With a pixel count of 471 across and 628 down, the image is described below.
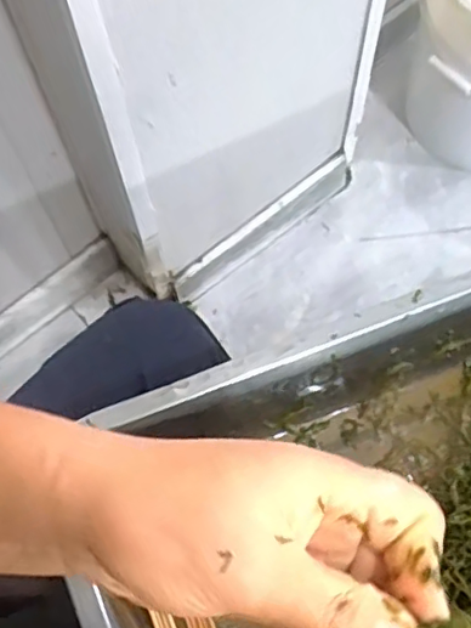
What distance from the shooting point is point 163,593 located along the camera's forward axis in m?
0.213

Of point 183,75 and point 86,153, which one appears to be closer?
point 183,75

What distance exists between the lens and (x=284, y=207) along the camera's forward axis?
1189 millimetres

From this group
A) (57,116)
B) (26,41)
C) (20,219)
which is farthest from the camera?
(20,219)

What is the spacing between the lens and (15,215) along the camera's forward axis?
97.8cm

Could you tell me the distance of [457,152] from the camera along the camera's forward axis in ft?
4.150

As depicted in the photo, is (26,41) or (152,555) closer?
(152,555)

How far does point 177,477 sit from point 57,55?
2.270 ft

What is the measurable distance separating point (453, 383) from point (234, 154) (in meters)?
0.589

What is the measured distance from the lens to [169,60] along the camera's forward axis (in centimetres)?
76.0

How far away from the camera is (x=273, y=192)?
113.4cm

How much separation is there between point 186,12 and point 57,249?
450mm

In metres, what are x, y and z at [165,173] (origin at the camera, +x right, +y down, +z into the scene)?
(-0.082, -0.157, 0.902)

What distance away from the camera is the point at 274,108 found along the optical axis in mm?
947

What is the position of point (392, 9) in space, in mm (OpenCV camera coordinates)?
(261, -484, 1313)

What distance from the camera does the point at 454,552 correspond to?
0.369 m

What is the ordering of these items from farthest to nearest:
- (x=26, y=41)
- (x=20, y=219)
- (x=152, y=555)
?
(x=20, y=219) > (x=26, y=41) > (x=152, y=555)

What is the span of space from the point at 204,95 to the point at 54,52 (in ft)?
0.522

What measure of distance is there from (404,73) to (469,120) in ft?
0.424

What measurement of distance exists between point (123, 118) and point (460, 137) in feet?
2.238

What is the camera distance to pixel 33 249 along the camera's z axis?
1.044 metres

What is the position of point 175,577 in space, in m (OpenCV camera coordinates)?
(-0.019, 0.082, 0.209)

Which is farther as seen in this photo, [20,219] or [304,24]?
[20,219]
